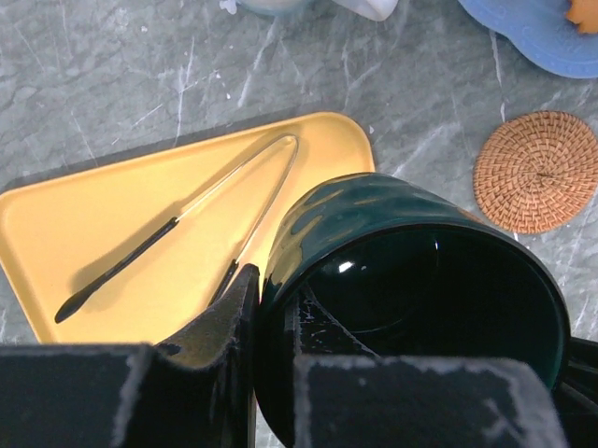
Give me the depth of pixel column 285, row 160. Somewhere near 313 mm.
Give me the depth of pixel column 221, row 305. Somewhere near 102 mm.
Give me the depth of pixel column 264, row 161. Somewhere near 313 mm.
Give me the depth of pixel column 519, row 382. Somewhere near 33 mm.
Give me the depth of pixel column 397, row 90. Somewhere near 303 mm.
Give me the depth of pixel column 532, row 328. Somewhere near 124 mm.
